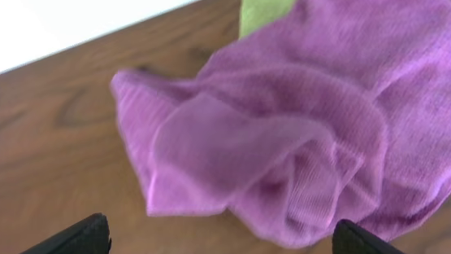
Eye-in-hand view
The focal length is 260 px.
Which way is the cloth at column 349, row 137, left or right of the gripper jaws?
right
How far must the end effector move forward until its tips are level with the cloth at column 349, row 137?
123 millimetres
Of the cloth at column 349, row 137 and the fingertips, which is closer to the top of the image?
the cloth at column 349, row 137
